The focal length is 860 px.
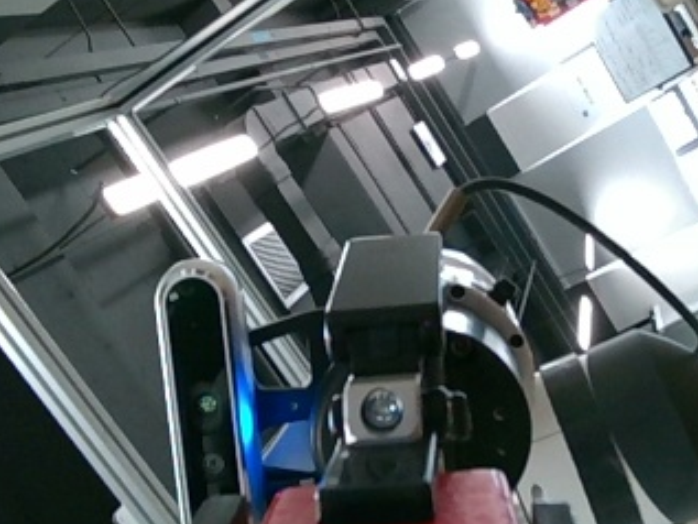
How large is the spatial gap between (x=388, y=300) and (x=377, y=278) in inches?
0.43

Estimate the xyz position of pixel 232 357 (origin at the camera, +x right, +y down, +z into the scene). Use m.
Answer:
(-0.031, 0.026, 0.238)

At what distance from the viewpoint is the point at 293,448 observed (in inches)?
10.22

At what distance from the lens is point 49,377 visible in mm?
1167

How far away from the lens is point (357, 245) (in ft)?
0.643

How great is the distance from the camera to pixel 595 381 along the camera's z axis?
37.8cm

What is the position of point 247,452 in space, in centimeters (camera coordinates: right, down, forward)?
(-2.7, 5.2, 24.1)

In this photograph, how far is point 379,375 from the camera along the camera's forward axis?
168mm

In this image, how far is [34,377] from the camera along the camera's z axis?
3.848 ft

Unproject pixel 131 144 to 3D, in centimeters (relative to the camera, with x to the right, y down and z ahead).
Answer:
(-40.6, -22.4, 166.0)

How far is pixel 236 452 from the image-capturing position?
0.239 meters

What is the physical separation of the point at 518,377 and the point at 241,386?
0.313 feet

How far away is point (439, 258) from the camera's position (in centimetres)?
18.3

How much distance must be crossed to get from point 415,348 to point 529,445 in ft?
0.453

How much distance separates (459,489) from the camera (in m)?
0.162
